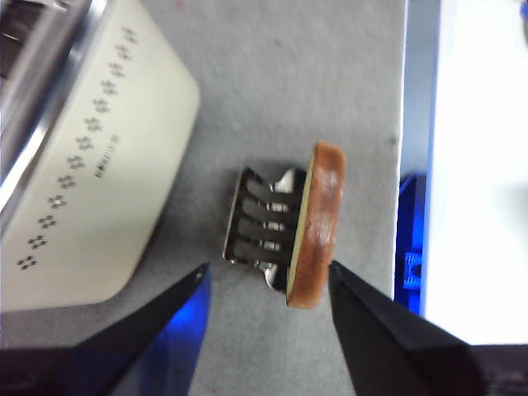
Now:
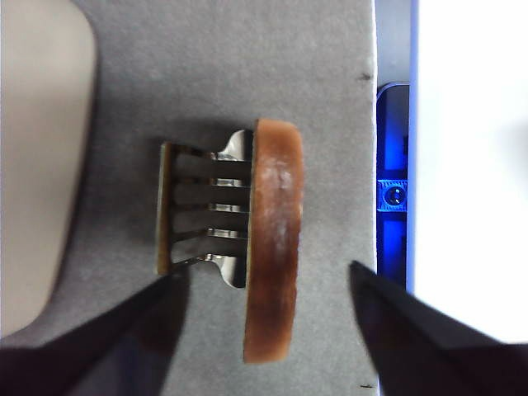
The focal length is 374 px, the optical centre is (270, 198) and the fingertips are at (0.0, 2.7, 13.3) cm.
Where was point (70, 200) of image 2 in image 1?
[160, 208]
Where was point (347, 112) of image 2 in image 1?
[377, 165]
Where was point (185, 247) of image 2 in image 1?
[243, 247]
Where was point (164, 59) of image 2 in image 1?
[244, 116]
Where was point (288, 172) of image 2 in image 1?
[334, 180]
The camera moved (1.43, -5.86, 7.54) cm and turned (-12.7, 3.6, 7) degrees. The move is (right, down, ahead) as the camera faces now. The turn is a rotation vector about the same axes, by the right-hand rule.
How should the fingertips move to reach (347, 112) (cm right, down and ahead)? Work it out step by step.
Match in image 1: (377, 165)
Lens distortion: small
Without the rotation = (377, 165) rotated by (12.7, -3.6, -7) degrees = (346, 68)
Parallax in y = 68 − 112 = -44 px
Pixels from centre = 68 − 198 = -130 px
Depth = (focal length × move down − pixels from centre × move ahead) ÷ parallax = (374 × (-5.86) − (-130) × 7.54) ÷ (-44) = (-2191.64 − (-980.2)) ÷ (-44) = -1211.44 ÷ (-44) = 27.5 cm
Right of the camera = (x − centre x) × depth ÷ focal length = (347 − 270) × 27.5 ÷ 374 = 5.7 cm
Down from the camera = (y − centre y) × depth ÷ focal length = (112 − 198) × 27.5 ÷ 374 = -6.3 cm
Offset = (right, down, depth) − fingertips = (5.7, -6.3, 27.5) − (0.0, 2.7, 13.3) = (5.7, -9.0, 14.2) cm
Between the fingers? no
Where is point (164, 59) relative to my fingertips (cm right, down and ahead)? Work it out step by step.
Match in image 1: (244, 116)
Lens distortion: small
Without the rotation = (244, 116) rotated by (12.7, -3.6, -7) degrees = (201, 28)
Parallax in x = 201 − 164 = 37 px
Pixels from centre = 201 − 270 = -69 px
Depth = (focal length × move right − pixels from centre × move ahead) ÷ parallax = (374 × 1.43 − (-69) × 7.54) ÷ 37 = (534.82 − (-520.26)) ÷ 37 = 1055.08 ÷ 37 = 28.5 cm
Right of the camera = (x − centre x) × depth ÷ focal length = (164 − 270) × 28.5 ÷ 374 = -8.1 cm
Down from the camera = (y − centre y) × depth ÷ focal length = (59 − 198) × 28.5 ÷ 374 = -10.6 cm
Offset = (right, down, depth) − fingertips = (-8.1, -10.6, 28.5) − (0.0, 2.7, 13.3) = (-8.1, -13.3, 15.2) cm
Between the fingers? no
